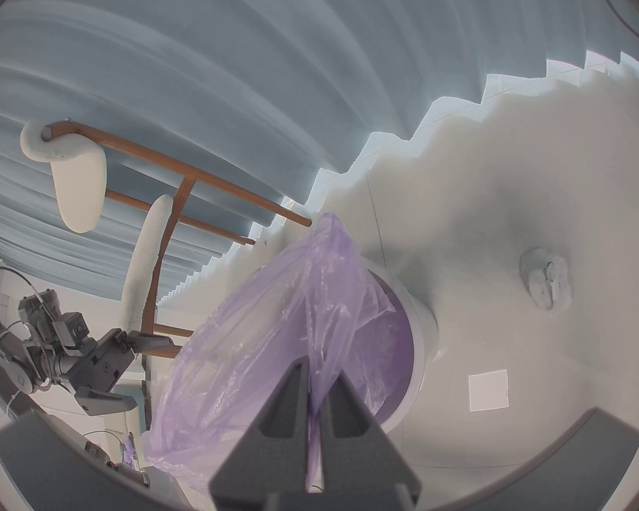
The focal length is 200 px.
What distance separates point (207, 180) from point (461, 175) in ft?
1.91

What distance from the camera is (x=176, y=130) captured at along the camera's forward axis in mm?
356

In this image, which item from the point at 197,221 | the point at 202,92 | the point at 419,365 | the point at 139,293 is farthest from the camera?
the point at 197,221

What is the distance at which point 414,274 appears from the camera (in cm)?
40.9

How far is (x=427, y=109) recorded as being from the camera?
1.340 ft

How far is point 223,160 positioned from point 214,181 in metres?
0.08

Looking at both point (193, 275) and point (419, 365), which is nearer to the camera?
point (419, 365)

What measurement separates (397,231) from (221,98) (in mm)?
539

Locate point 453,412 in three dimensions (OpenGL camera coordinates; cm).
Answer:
(25.0, -28.9, -27.3)

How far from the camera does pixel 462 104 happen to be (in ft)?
1.30

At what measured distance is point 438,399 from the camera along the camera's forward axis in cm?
30.2

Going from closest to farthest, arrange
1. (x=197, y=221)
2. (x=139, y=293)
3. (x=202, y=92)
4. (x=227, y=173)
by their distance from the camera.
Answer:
(x=139, y=293), (x=202, y=92), (x=227, y=173), (x=197, y=221)

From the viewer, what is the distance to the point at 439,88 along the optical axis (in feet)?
1.21

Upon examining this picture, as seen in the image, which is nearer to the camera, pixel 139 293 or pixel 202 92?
pixel 139 293

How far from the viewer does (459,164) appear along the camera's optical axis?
387 millimetres

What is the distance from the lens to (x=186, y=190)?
0.41m

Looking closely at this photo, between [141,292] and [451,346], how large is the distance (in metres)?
0.56

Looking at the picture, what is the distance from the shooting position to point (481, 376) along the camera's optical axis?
0.27m

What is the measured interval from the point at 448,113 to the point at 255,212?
27.17 inches

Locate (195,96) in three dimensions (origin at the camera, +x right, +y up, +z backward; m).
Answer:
(-0.287, 0.373, -0.348)

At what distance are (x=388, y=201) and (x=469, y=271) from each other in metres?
0.26

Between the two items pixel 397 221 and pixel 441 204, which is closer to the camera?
pixel 441 204

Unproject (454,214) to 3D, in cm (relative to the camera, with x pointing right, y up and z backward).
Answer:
(28.5, 8.7, -37.8)
